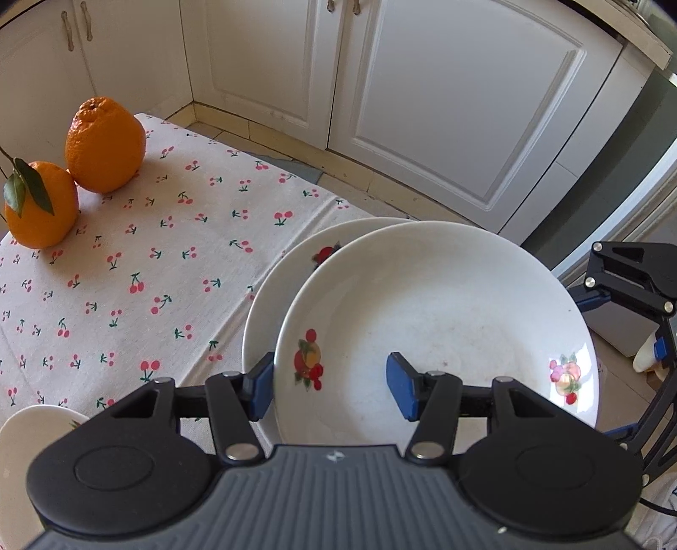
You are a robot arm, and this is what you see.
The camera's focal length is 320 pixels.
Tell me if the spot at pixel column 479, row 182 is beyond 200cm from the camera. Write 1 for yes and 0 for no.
0

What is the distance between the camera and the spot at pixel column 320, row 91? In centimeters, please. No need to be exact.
75cm

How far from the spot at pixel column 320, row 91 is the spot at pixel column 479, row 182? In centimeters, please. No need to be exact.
50cm

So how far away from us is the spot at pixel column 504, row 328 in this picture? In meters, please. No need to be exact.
0.17m

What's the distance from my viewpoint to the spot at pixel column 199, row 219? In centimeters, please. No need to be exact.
23cm

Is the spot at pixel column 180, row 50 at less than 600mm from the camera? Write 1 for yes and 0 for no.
0

